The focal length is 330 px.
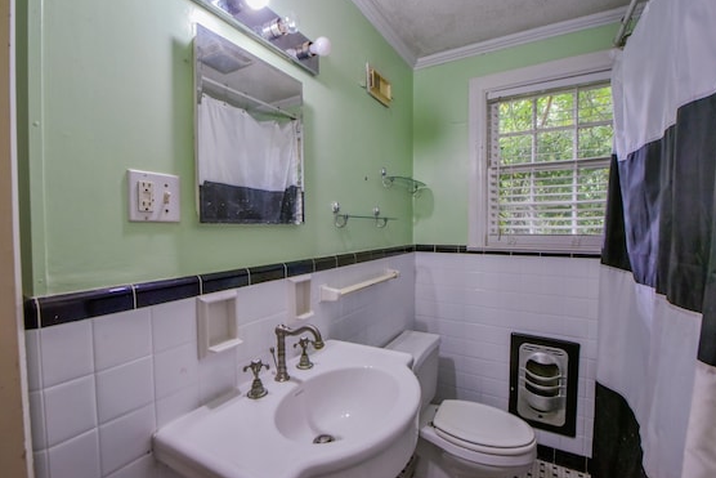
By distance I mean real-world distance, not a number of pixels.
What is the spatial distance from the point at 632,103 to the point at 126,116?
159 cm

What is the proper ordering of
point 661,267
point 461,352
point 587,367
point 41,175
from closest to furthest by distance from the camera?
point 41,175 < point 661,267 < point 587,367 < point 461,352

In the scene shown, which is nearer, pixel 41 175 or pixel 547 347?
pixel 41 175

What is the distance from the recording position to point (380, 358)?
1101mm

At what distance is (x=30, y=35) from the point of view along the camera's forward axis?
58 cm

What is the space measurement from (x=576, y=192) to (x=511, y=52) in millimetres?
841

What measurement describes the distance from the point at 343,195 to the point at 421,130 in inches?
36.5

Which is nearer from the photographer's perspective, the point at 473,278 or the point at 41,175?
the point at 41,175

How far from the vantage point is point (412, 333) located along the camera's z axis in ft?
6.04

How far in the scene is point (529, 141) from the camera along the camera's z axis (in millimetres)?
1821

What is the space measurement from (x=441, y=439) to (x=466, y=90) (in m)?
1.82

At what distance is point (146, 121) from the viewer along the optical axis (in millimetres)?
743

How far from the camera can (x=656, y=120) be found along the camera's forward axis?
1.05 metres

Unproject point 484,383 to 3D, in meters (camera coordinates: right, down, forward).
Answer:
(0.74, 0.84, 1.88)

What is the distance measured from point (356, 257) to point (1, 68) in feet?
3.72

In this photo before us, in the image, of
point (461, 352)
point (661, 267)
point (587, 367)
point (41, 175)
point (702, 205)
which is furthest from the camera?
point (461, 352)

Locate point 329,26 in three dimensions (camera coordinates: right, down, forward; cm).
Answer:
(-11, -84, 133)

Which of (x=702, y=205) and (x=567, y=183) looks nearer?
(x=702, y=205)

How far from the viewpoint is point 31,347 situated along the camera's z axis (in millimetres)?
558

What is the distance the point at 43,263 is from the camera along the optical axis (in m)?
0.59

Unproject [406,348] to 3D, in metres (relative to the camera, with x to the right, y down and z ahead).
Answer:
(0.24, 0.55, 1.62)

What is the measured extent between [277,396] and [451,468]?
1.04 meters

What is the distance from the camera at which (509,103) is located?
1876 millimetres
